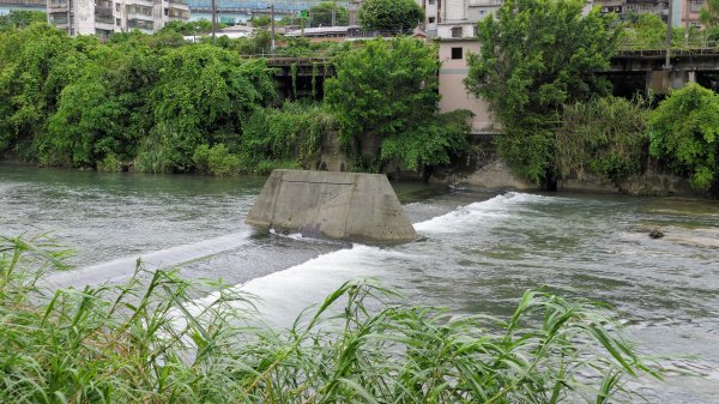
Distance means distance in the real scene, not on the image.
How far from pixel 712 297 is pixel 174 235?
10.9m

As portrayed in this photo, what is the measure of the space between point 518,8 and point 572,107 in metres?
4.54

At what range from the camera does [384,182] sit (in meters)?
17.1

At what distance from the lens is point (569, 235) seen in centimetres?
1873

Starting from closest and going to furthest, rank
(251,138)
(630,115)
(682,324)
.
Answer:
(682,324) < (630,115) < (251,138)

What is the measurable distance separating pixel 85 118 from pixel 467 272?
28.4 metres

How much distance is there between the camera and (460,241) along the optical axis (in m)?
17.6

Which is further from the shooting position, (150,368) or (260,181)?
(260,181)

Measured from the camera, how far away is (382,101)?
3128 centimetres

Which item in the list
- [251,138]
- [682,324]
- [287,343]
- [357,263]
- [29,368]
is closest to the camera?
[29,368]

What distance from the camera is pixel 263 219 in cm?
1825

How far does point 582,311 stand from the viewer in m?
4.18

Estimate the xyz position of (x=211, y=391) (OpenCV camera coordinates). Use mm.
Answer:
(-870, 1112, 4465)

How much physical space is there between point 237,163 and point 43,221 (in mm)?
16507

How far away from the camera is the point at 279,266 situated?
14.0m

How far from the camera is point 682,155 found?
2650 cm

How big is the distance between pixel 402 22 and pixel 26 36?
1467 inches

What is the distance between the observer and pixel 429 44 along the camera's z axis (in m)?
34.9

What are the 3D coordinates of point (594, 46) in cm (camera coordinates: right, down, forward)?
(910, -602, 2936)

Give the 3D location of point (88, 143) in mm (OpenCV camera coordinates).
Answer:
(-13159, -2847, 36844)

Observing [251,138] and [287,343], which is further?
[251,138]

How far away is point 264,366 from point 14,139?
135 feet

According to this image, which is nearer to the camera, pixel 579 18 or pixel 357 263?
pixel 357 263
